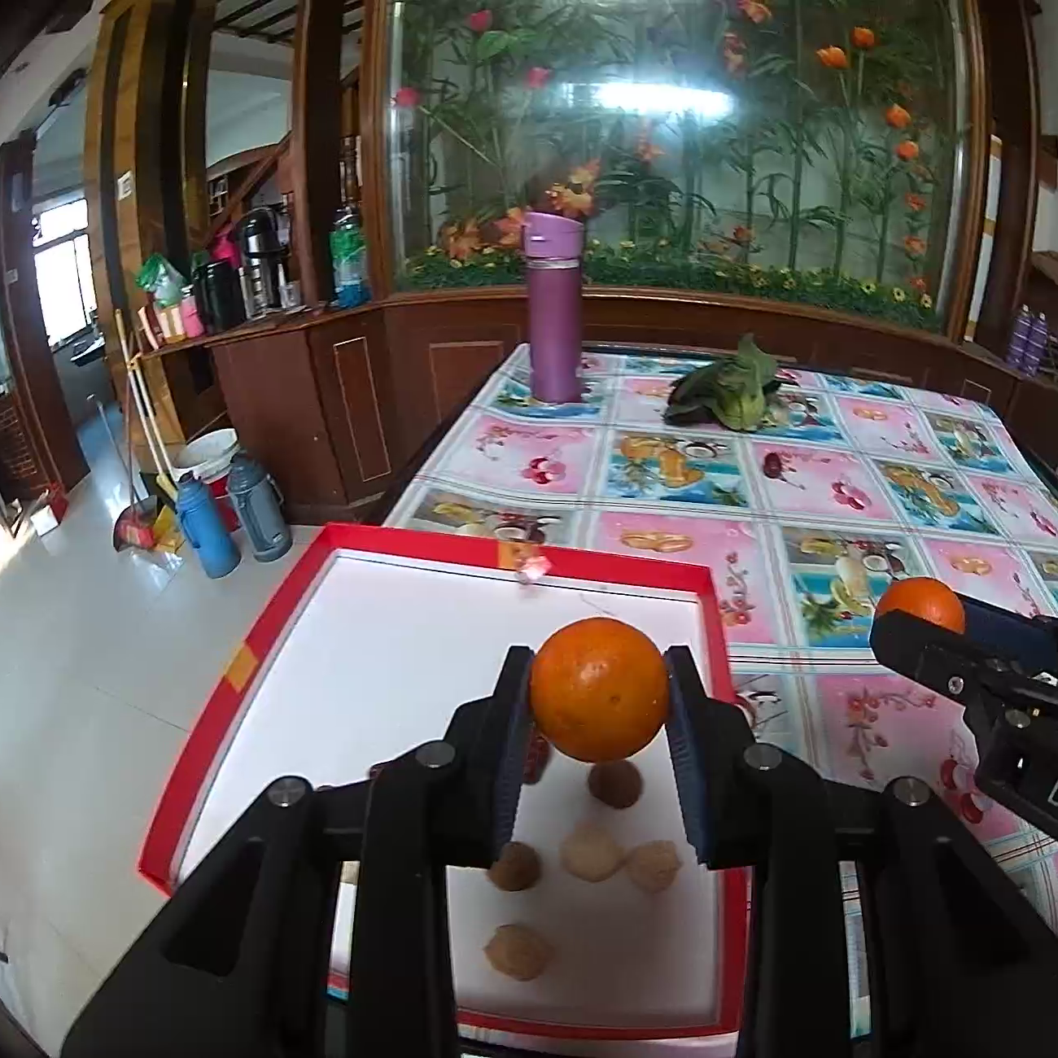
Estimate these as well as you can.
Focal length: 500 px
<question>The orange at pixel <598, 681> or the purple bottle at pixel <553, 240>: which is wider in real life?</question>
<answer>the purple bottle</answer>
<question>Tell me whether the orange at pixel <598, 681> has to head closer to the camera or farther from the camera to reach the purple bottle at pixel <553, 240>.</question>
<answer>farther</answer>
<question>The direction from the orange at pixel <598, 681> to the purple bottle at pixel <553, 240> in the image: down or up?</question>
<answer>up</answer>
